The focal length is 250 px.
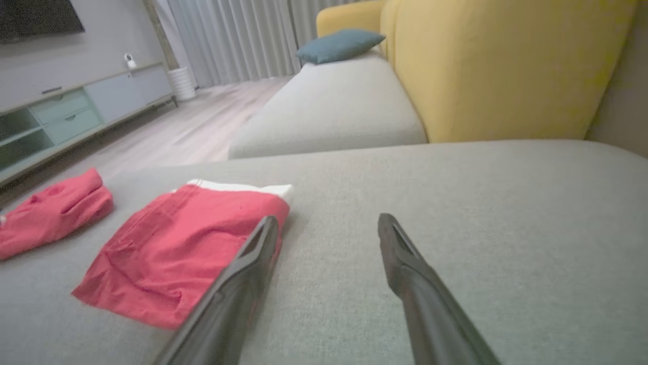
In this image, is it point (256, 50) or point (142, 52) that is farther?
point (256, 50)

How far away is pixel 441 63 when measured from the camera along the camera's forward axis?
1.778 feet

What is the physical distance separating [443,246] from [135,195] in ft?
1.691

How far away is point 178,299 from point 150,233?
3.34 inches

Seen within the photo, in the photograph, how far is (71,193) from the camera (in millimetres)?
389

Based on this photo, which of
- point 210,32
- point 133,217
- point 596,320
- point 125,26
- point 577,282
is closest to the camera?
point 596,320

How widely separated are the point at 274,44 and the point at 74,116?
2.498 metres

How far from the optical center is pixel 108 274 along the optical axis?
8.19 inches

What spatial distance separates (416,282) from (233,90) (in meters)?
3.690

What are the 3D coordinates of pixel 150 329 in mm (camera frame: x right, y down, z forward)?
(-168, 122, 234)

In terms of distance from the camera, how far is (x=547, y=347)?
6.82 inches

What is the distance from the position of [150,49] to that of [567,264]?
13.268 feet

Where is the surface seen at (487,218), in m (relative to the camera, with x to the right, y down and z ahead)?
(0.180, 0.017, 0.273)

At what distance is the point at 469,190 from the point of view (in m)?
0.315

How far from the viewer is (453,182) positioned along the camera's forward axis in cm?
33.4

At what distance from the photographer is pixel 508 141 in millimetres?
440

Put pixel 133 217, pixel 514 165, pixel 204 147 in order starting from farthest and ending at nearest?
1. pixel 204 147
2. pixel 514 165
3. pixel 133 217

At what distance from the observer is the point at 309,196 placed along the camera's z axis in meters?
0.351

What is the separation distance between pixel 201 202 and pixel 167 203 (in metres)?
0.035

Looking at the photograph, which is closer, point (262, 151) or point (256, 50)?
point (262, 151)

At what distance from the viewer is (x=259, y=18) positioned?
3.234 metres

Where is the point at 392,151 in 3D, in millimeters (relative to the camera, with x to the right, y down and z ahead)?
(121, -91, 444)

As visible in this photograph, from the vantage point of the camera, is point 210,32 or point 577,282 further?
point 210,32
